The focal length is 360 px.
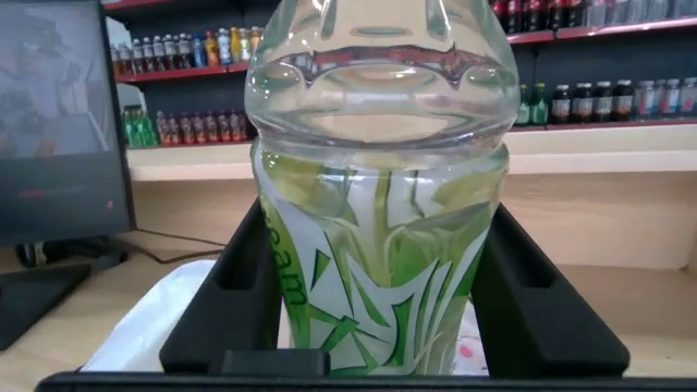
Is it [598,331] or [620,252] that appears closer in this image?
[598,331]

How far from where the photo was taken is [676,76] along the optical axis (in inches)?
64.16

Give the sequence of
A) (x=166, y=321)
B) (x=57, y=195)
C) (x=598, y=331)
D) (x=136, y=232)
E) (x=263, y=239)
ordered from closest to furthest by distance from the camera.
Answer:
(x=598, y=331) < (x=263, y=239) < (x=166, y=321) < (x=57, y=195) < (x=136, y=232)

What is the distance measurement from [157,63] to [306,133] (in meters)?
2.118

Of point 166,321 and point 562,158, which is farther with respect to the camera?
point 562,158

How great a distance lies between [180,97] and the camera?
80.64 inches

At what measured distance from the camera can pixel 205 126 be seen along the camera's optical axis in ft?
6.163

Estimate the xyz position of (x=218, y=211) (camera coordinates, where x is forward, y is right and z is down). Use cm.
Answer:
(56.3, -20.2, 2.4)

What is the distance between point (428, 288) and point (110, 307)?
0.520 meters

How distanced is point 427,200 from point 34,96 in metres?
0.534

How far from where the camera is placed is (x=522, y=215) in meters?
0.473

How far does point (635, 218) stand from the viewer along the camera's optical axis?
44.0 cm

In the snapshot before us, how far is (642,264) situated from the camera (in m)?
0.456

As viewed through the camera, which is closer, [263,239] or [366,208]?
[366,208]

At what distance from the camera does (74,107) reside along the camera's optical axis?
425 mm

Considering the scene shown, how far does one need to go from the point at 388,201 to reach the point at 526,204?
455 mm

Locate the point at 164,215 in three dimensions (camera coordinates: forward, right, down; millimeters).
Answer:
(586, -299, 31)

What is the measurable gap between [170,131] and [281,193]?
2036mm

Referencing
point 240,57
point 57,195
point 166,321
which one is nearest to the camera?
point 166,321

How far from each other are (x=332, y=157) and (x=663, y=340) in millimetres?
434

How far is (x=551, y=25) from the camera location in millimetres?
1593

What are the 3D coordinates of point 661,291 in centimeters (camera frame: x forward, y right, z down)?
(40.7, 36.4, 10.9)

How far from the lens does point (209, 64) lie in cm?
185.9
